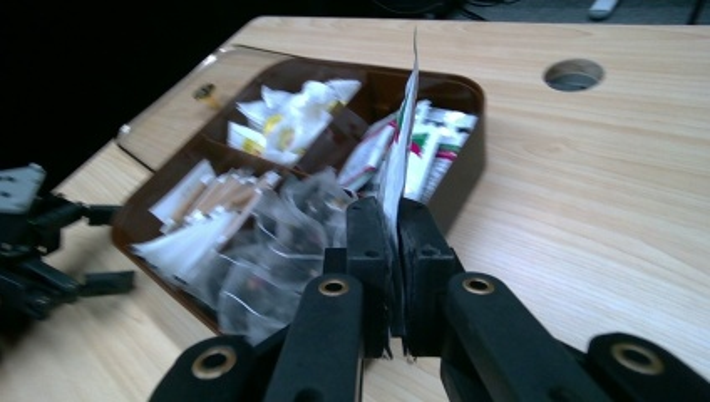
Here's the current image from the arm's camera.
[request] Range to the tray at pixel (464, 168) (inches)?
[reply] Approximately 10.3 inches
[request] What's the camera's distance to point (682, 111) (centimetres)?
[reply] Approximately 28.2 centimetres
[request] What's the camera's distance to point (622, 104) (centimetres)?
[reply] Approximately 30.3 centimetres
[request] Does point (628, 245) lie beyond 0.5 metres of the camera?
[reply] No
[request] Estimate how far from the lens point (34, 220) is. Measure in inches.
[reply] Approximately 13.2 inches
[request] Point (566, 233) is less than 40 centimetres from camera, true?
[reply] Yes
